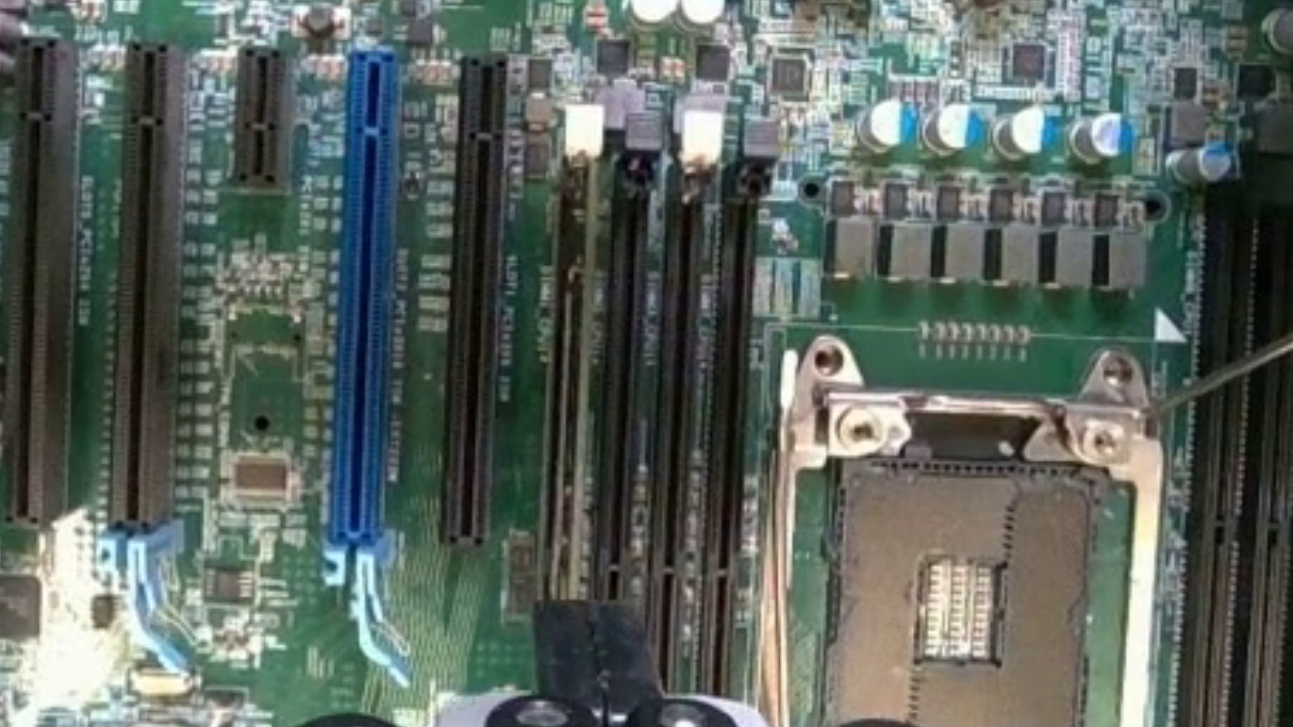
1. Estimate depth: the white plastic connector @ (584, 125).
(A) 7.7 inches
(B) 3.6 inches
A
